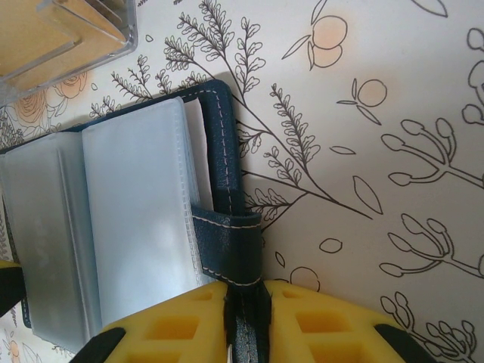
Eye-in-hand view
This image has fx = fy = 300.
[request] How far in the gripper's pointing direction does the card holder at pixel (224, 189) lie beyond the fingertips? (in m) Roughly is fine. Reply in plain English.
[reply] Moving straight along its axis, the tool tip reaches the level of the card holder at pixel (224, 189) after 0.01 meters.
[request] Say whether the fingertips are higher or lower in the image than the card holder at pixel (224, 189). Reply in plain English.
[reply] In the image, the fingertips appear lower than the card holder at pixel (224, 189).
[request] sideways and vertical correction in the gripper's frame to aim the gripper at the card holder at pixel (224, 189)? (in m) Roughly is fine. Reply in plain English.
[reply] The alignment correction needed for the card holder at pixel (224, 189) in the gripper's frame is 0.01 meters left and 0.03 meters up.
